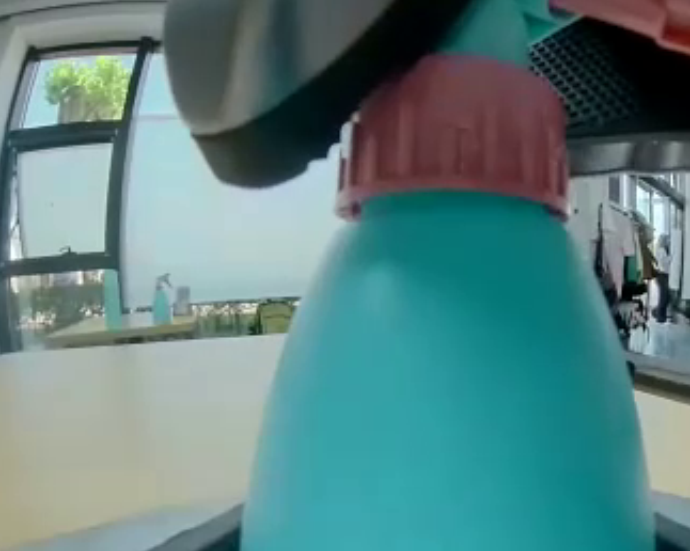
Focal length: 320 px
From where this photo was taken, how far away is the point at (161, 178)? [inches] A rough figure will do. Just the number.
90
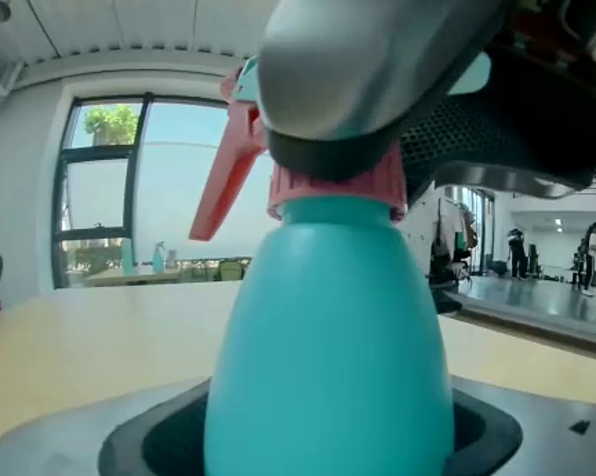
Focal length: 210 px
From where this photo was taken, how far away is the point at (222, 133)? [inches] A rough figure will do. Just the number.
95
